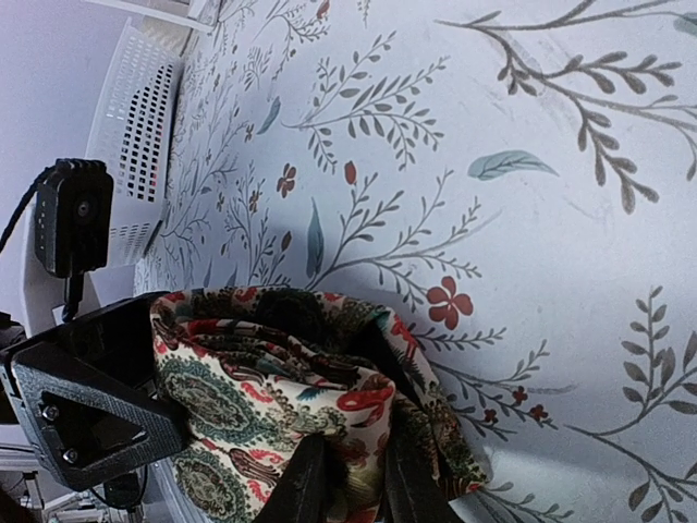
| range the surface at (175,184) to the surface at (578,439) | 412mm |
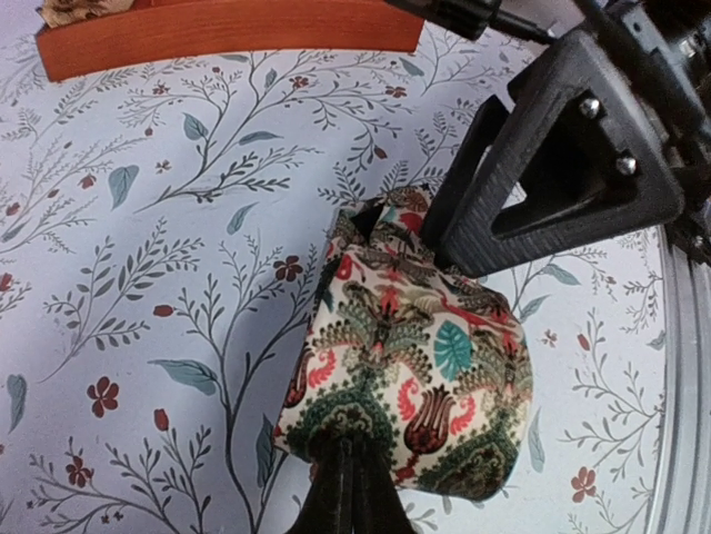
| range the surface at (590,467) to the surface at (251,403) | 169mm |
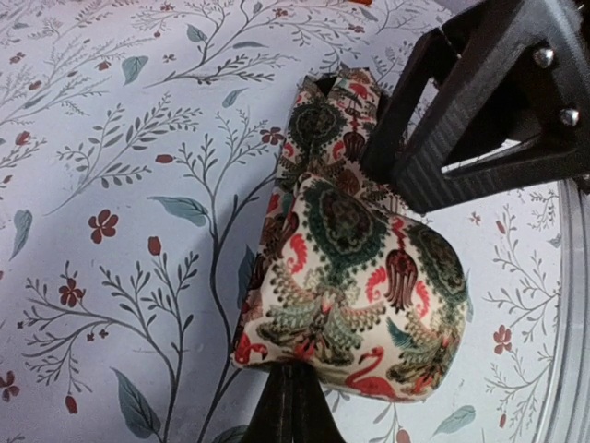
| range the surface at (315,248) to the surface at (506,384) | 159mm |
